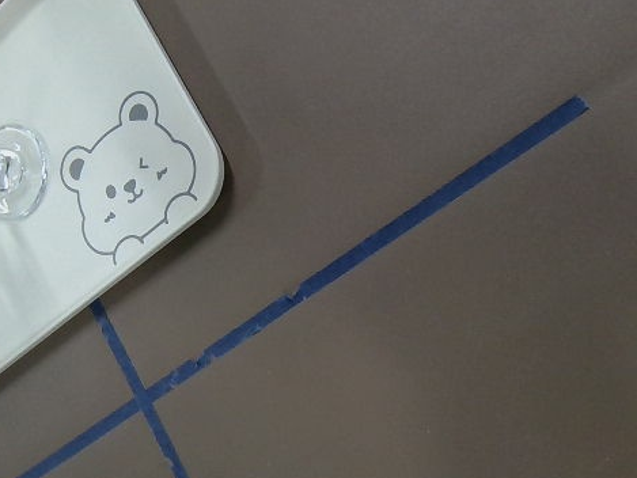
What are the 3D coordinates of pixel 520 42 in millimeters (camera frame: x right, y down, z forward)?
(106, -103, 332)

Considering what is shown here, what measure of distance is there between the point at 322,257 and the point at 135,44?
0.647ft

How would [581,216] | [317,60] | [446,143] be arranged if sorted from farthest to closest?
[317,60] → [446,143] → [581,216]

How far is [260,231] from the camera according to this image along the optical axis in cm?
38.8

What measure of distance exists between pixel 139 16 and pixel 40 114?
105 millimetres

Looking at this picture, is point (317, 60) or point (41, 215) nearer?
point (317, 60)

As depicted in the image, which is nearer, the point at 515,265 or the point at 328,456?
the point at 515,265

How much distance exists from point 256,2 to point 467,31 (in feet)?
0.442

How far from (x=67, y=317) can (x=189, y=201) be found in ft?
0.396

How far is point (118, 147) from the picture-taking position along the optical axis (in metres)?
0.432

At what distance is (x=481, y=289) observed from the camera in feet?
1.095

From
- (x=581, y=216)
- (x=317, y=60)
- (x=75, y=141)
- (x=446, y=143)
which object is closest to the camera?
(x=581, y=216)

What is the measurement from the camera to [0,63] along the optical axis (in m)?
0.478

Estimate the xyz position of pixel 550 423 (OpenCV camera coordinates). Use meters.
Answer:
(0.120, 0.095, 0.317)

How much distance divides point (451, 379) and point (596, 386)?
0.073 m

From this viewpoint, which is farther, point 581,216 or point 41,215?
point 41,215

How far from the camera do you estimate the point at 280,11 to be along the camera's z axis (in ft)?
1.276

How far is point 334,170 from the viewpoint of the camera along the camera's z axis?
37.0 centimetres

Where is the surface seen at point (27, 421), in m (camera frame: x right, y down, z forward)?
(-0.211, 0.133, 0.456)

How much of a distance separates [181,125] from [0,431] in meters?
0.267

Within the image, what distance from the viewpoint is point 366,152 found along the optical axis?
363 mm

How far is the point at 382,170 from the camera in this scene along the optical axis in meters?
0.359

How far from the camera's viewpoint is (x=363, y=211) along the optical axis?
1.188 feet
